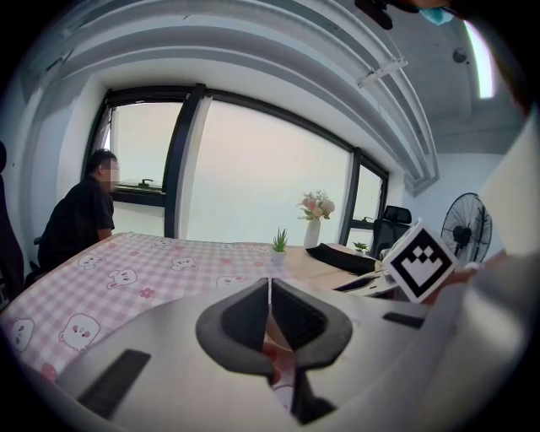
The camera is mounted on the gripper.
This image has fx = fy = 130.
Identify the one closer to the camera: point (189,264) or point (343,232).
point (189,264)
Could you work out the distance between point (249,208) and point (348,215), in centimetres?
about 109.7 cm
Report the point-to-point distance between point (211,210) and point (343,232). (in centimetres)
about 138.4 cm
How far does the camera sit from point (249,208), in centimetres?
about 102.2 cm
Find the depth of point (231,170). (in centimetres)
about 93.0 cm
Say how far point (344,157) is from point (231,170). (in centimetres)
about 126.0 cm
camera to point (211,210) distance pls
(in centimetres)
about 93.0 cm
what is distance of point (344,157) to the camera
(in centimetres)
about 128.1 cm
